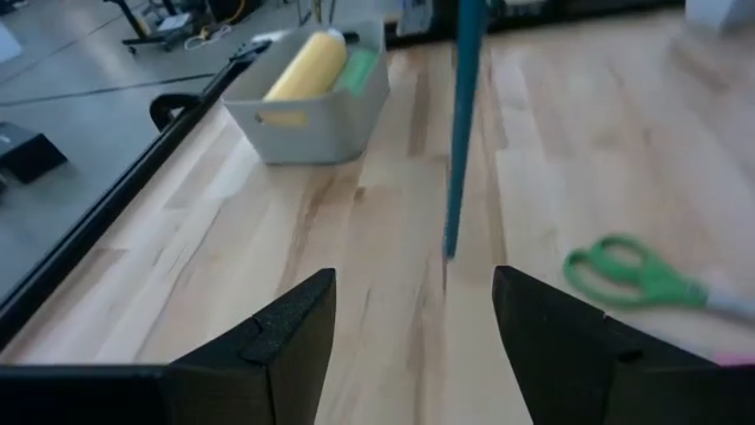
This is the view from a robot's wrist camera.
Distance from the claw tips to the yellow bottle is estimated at 34.7 cm.
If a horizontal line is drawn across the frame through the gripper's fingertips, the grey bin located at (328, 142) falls above it.
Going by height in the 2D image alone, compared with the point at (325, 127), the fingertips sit lower.
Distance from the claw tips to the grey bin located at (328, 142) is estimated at 29.5 cm.
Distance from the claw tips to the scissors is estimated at 20.7 cm.
